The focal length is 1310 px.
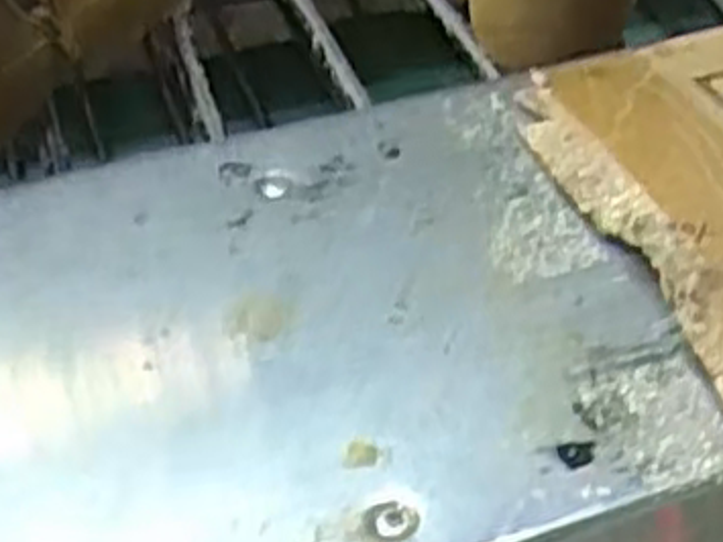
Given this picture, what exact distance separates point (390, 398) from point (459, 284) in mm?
58

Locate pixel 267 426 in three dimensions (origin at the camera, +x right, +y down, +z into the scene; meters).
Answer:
(-0.029, 0.049, 0.432)

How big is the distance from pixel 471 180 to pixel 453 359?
99 mm

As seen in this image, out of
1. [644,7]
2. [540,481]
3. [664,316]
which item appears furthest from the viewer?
[644,7]

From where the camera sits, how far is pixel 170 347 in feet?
1.509

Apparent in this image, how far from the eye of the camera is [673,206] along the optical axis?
1.542 ft

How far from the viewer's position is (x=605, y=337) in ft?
1.449

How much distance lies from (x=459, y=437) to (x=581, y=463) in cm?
4.0

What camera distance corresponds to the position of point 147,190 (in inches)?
20.44

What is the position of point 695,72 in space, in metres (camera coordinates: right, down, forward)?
(0.143, -0.085, 0.547)

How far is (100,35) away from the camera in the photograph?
2.229 ft

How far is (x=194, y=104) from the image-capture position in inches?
25.32

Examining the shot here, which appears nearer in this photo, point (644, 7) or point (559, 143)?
point (559, 143)

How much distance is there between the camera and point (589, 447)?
40.9cm

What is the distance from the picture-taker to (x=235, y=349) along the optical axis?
1.491ft

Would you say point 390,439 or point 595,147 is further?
point 595,147

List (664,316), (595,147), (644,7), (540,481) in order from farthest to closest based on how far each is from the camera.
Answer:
(644,7), (595,147), (664,316), (540,481)

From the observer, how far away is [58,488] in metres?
0.424

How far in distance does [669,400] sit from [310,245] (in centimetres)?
14.9

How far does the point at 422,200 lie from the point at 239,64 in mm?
916

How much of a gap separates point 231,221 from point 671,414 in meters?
0.186

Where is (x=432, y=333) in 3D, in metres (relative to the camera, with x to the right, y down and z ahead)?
(0.025, 0.021, 0.454)

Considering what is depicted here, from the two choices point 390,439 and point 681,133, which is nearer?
point 390,439
